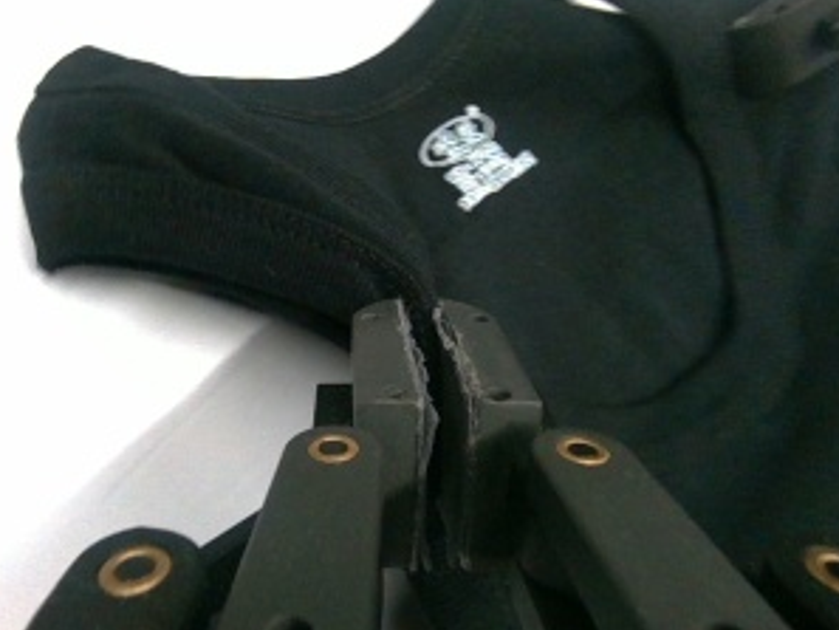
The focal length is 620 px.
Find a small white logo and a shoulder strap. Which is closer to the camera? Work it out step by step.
Small white logo: at (478, 153), depth ≈ 16.1 cm
Shoulder strap: at (190, 187), depth ≈ 10.5 cm
Comparison: 10.5 < 16.1
Closer: shoulder strap
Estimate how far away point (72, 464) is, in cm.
11.2
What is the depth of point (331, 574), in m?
0.052
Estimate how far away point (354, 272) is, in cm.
10.9
